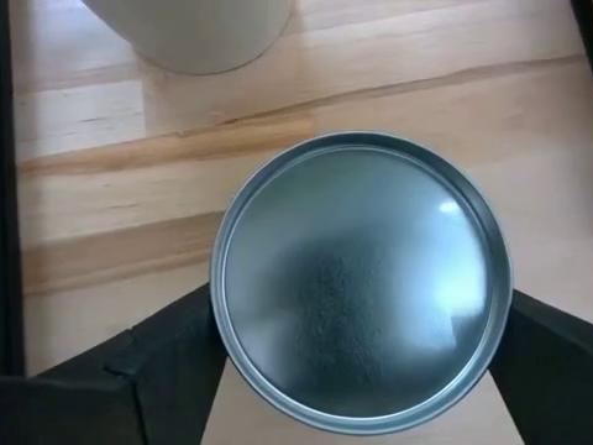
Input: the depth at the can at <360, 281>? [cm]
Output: 8.8 centimetres
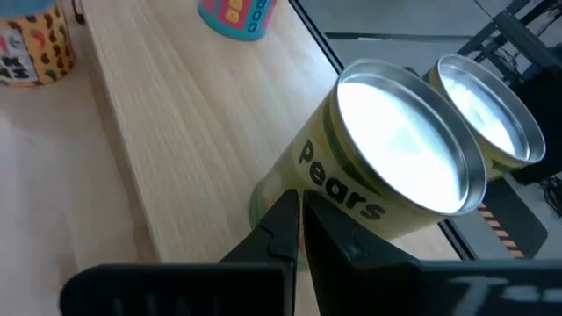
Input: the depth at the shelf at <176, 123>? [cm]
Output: 18.1 centimetres
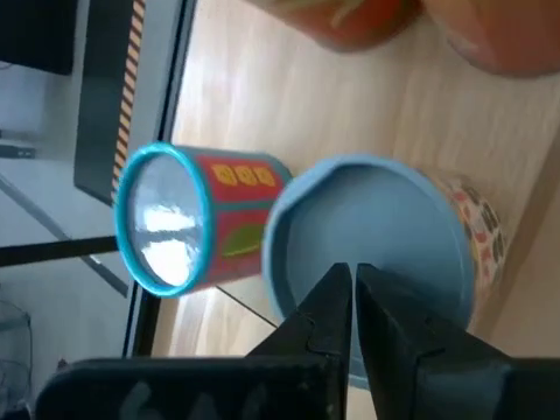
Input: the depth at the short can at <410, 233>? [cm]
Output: 9.4 centimetres
